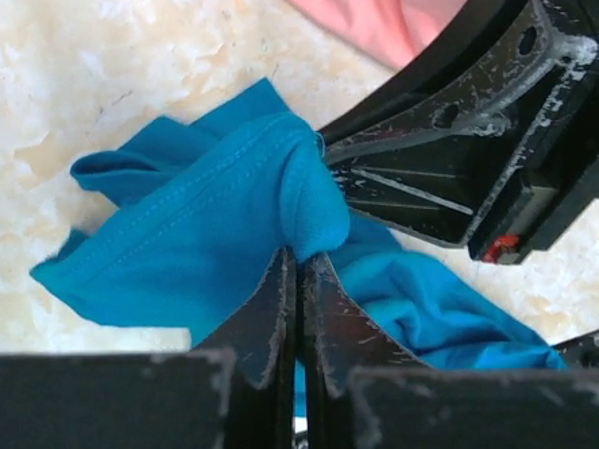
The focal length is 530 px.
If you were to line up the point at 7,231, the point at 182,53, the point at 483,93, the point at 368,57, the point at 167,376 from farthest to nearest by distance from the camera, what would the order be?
the point at 368,57, the point at 182,53, the point at 7,231, the point at 483,93, the point at 167,376

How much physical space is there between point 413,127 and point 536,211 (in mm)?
51

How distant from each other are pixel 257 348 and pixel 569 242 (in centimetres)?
51.4

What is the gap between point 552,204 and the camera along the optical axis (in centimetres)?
17.3

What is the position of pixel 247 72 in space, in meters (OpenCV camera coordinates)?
(-0.042, -0.124, 0.424)

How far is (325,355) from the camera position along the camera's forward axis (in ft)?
0.258

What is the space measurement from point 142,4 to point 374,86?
0.204 metres

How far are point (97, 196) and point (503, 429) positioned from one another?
0.388m

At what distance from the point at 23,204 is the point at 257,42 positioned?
0.217 m

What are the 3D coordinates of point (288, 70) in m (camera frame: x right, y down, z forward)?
(-0.010, -0.129, 0.435)

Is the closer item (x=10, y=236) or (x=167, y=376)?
(x=167, y=376)

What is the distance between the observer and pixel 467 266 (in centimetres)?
48.0

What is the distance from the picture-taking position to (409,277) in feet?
1.289

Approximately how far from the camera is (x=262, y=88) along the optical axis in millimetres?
416

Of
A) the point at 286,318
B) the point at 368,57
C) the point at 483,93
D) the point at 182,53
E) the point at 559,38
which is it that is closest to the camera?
the point at 286,318

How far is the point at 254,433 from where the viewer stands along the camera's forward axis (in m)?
0.049

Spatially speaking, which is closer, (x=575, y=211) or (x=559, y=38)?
(x=559, y=38)

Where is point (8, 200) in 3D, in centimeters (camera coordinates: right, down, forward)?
(-20.3, -1.7, 36.6)

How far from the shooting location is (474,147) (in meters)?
0.183

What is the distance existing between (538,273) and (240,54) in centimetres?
34.3

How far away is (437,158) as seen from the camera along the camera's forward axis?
0.189 metres

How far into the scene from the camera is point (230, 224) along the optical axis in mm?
174

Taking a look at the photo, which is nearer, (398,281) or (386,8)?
(398,281)
